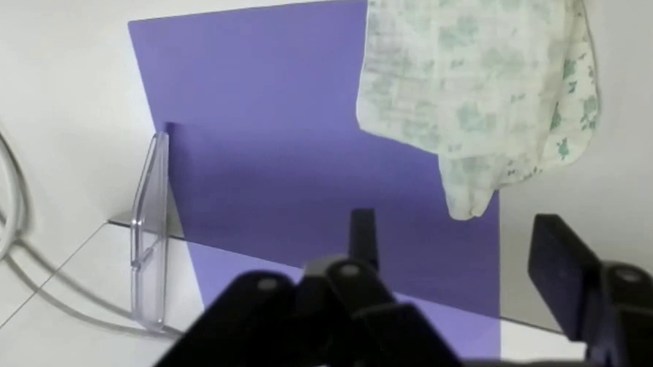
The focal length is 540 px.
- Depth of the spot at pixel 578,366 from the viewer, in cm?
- ~9.6 centimetres
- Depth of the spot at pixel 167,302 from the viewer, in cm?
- ~49.2 centimetres
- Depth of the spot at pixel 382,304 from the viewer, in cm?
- ~11.1 centimetres
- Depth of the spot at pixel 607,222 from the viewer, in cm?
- ~39.8 centimetres
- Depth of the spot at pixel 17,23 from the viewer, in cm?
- ~40.5 centimetres
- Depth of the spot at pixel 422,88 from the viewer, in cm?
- ~35.9 centimetres
